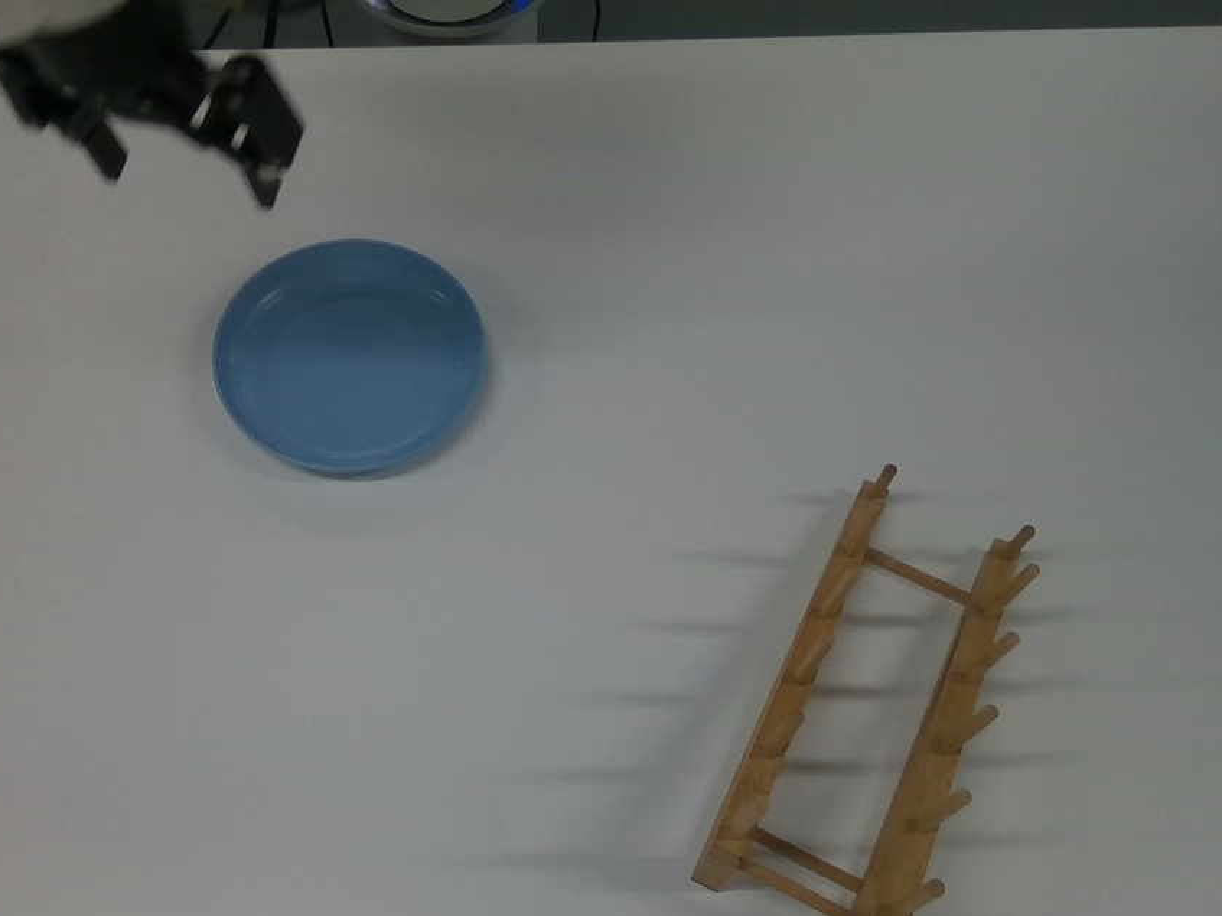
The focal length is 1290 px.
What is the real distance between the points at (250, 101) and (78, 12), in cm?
9.6
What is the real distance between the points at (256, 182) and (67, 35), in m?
0.142
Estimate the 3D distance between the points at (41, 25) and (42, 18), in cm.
0.5
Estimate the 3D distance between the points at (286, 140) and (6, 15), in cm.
15.9
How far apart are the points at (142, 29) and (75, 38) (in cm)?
3.1
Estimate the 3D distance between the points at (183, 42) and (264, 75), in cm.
4.1
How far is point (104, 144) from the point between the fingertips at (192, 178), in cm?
4.9
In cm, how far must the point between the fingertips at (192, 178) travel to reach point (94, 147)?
5.4
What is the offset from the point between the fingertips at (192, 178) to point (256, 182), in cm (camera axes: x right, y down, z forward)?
4.3, 1.1, -3.2
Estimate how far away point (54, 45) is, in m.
0.572
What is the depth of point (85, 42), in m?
0.570
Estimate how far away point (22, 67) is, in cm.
64.9
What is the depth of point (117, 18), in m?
0.568
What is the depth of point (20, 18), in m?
0.540
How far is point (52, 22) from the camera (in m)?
0.548
